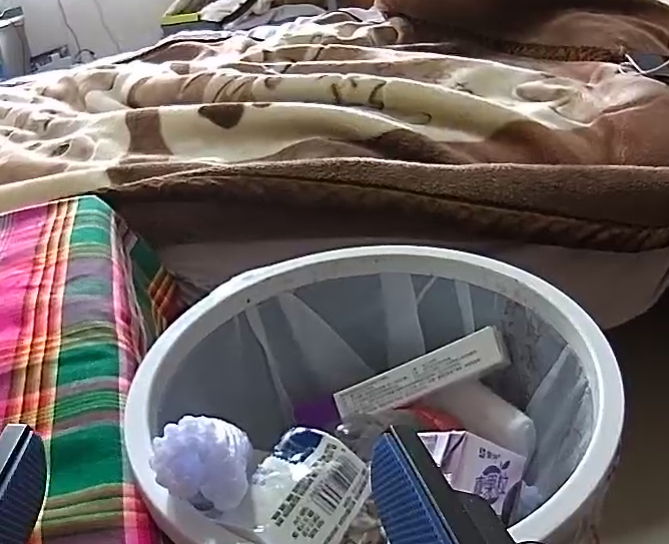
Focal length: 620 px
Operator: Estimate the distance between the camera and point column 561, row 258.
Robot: Its depth is about 0.672 m.
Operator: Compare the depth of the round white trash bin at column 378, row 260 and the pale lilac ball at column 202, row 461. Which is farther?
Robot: The round white trash bin is further.
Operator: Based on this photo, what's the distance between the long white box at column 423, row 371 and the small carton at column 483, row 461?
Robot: My estimate is 0.086 m.
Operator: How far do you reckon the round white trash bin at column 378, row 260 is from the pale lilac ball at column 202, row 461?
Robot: roughly 0.206 m
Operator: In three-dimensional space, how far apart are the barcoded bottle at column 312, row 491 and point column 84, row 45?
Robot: I'd say 2.776 m.
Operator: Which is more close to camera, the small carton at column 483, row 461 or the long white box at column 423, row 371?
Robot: The small carton is nearer the lens.
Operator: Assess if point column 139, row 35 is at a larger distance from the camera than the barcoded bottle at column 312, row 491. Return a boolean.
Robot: True
